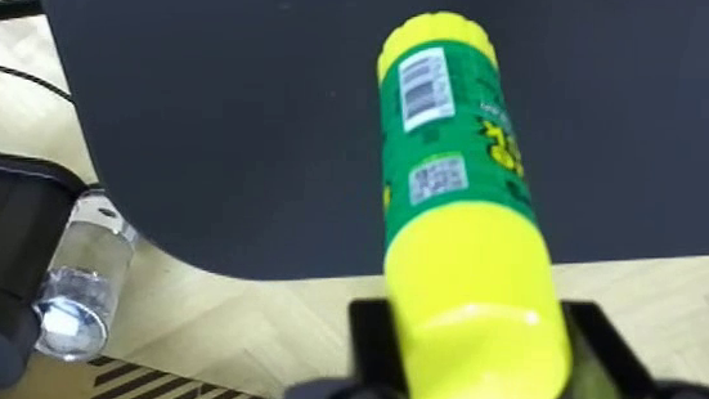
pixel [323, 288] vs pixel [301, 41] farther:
pixel [323, 288]
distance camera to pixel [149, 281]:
52.0 inches
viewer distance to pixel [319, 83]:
11.3 inches
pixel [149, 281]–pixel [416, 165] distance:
46.6 inches
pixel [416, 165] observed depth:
7.2 inches
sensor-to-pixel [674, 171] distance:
12.1 inches
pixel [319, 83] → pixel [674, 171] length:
4.6 inches
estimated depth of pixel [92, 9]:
10.8 inches
